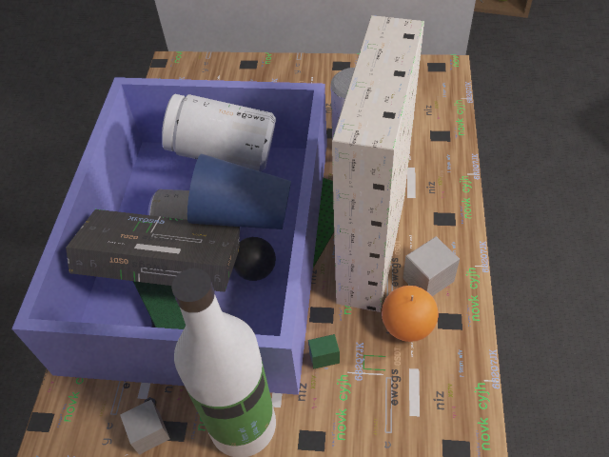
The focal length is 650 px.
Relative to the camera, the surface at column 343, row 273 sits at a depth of 0.764 m.
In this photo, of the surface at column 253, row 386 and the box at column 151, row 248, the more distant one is the box at column 151, row 248.
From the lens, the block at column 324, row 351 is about 0.752 m away.
